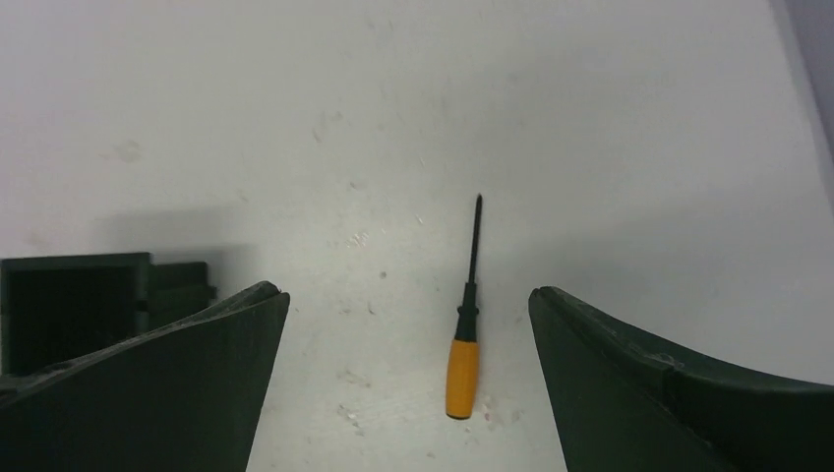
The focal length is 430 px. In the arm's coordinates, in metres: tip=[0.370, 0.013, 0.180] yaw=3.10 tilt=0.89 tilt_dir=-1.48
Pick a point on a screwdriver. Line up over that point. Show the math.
Screwdriver: at (461, 374)
Spot straight below the gripper: (446, 262)
Error right in the picture ≈ 0.012 m
Error up in the picture ≈ -0.077 m
Picture right, in the arm's axes = (cos(yaw), sin(yaw)) = (cos(3.10), sin(3.10)) = (-0.999, 0.042)
Picture up, in the arm's axes = (-sin(yaw), cos(yaw)) = (-0.042, -0.999)
Move = error right · picture right + error up · picture up = 0.012 · (-0.999, 0.042) + (-0.077) · (-0.042, -0.999) = (-0.009, 0.077) m
Goal = tip + move = (0.370, 0.013) + (-0.009, 0.077) = (0.361, 0.090) m
Length of the move = √((-0.009)² + 0.077²) = 0.078 m
Lined up before the move (within 0.02 m)? 0.078 ≥ 0.02, so no
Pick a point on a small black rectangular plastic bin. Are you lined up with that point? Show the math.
Small black rectangular plastic bin: at (82, 302)
Spot straight below the gripper: (446, 262)
Error right in the picture ≈ -0.243 m
Error up in the picture ≈ -0.027 m
Picture right, in the arm's axes = (cos(yaw), sin(yaw)) = (cos(3.10), sin(3.10)) = (-0.999, 0.042)
Picture up, in the arm's axes = (-sin(yaw), cos(yaw)) = (-0.042, -0.999)
Move = error right · picture right + error up · picture up = -0.243 · (-0.999, 0.042) + (-0.027) · (-0.042, -0.999) = (0.244, 0.017) m
Goal = tip + move = (0.370, 0.013) + (0.244, 0.017) = (0.614, 0.030) m
Length of the move = √(0.244² + 0.017²) = 0.245 m
Lined up (within 0.02 m)? 0.245 ≥ 0.02, so no
